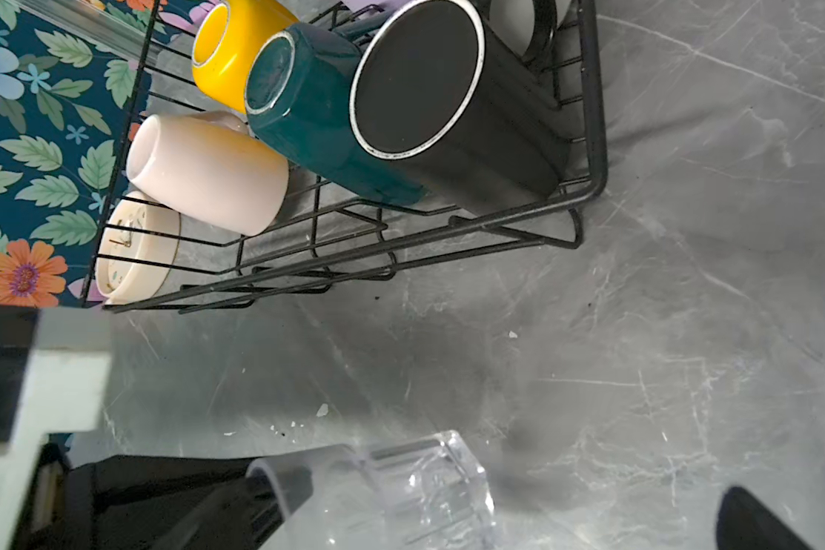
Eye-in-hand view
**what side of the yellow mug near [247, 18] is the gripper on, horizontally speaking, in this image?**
right

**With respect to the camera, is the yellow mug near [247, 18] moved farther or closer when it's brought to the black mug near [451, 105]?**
closer

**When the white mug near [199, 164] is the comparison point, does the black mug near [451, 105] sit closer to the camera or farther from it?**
closer

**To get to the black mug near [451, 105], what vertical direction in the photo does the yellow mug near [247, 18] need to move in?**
down

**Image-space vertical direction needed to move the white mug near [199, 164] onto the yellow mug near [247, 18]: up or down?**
up

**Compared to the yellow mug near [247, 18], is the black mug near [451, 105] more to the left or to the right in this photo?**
right

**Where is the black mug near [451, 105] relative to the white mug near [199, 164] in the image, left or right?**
right

